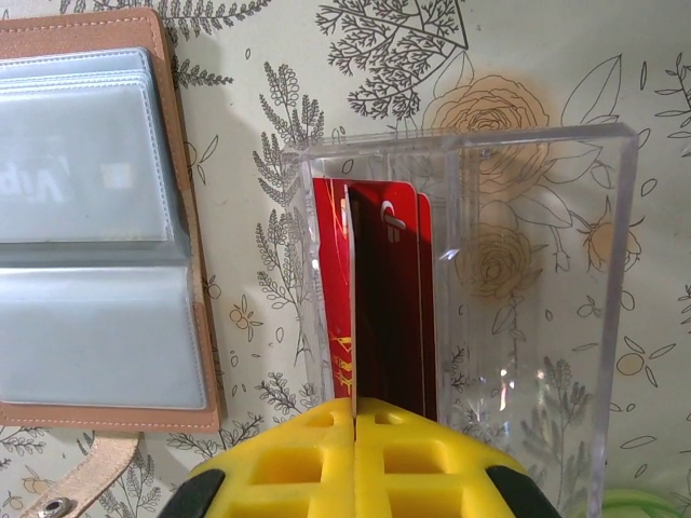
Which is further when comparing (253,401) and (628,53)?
(253,401)

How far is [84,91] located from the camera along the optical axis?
0.137 m

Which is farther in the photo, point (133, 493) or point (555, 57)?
point (133, 493)

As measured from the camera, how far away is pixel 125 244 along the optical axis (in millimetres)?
151

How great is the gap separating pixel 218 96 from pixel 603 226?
0.450 feet

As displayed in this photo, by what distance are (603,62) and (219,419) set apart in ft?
0.615

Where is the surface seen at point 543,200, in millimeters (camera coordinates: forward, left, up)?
(140, -65, 20)

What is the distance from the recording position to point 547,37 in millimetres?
127

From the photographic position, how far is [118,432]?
7.37 inches

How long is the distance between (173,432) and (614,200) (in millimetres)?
199

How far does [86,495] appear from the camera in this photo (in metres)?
0.161

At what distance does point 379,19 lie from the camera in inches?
5.14

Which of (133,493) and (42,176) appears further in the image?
(133,493)

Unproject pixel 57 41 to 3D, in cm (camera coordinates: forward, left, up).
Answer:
(13.7, 9.5, 7.1)

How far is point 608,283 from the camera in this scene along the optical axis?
14.6 cm

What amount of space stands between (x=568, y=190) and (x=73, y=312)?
7.31 inches

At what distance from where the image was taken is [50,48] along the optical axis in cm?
13.7

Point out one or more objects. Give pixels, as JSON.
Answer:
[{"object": "clear plastic box", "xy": [540, 270]}]
